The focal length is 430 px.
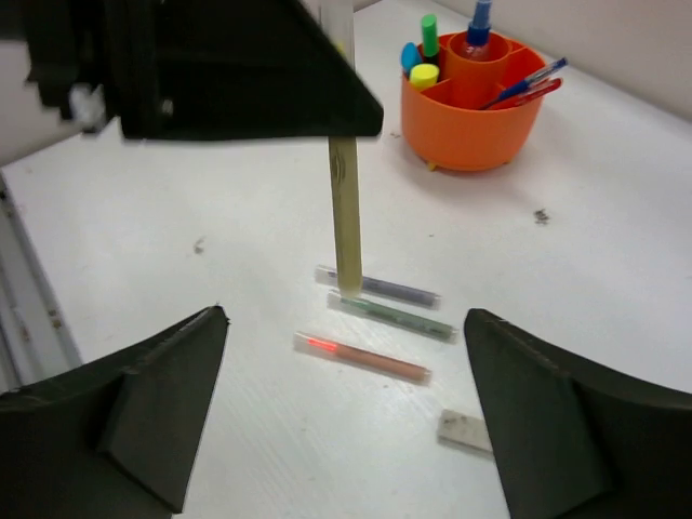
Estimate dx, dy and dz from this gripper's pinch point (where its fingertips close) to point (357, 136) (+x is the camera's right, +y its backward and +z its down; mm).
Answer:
(5, 0, -63)

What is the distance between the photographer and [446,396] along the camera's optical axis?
1.103 ft

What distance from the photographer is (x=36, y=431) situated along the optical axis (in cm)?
6.2

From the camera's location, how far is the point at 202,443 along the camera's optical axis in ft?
1.069

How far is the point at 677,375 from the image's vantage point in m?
0.336

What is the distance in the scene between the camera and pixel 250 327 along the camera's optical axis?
1.254 feet

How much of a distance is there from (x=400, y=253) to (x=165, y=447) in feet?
1.100

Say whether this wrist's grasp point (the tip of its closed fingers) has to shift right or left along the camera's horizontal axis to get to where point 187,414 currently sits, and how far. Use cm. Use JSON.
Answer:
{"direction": "left", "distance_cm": 4.3}

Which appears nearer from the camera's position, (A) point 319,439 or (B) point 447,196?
(A) point 319,439

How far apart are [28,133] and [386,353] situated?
1.739 ft

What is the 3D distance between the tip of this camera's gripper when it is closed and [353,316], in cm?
23.6

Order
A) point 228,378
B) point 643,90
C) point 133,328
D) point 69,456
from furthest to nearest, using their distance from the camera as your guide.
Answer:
point 643,90 > point 133,328 > point 228,378 > point 69,456

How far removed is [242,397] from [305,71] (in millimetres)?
282

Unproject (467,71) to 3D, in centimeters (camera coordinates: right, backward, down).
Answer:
(12.1, -40.9, -18.0)

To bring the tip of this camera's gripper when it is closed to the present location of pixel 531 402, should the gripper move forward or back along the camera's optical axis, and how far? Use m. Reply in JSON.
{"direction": "back", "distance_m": 0.054}

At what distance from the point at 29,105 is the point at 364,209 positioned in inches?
17.18

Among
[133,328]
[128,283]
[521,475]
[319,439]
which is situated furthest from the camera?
[128,283]

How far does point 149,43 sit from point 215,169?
41.4cm

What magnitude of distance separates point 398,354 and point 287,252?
0.151m

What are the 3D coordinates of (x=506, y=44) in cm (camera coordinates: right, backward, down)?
(16.2, -41.5, -21.0)

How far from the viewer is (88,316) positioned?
399mm

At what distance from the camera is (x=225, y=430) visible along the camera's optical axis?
33.1cm

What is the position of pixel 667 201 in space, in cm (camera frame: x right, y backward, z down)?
(34.1, -44.1, -5.9)

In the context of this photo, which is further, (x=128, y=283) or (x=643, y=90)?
(x=643, y=90)

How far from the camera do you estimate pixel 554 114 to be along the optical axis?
1.748ft

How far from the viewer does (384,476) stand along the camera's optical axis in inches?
12.03
